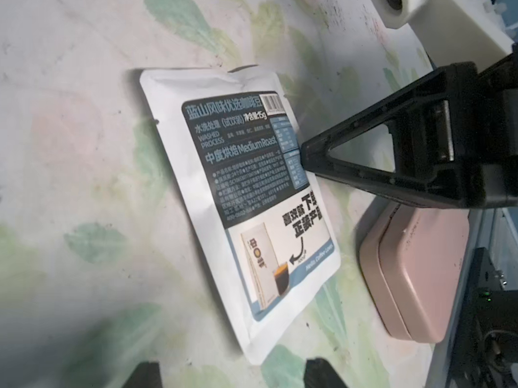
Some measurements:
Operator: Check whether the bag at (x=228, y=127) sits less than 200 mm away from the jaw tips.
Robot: Yes
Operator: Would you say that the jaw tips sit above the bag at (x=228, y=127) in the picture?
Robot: No
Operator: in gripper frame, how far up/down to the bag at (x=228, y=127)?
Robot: Up: 36 mm
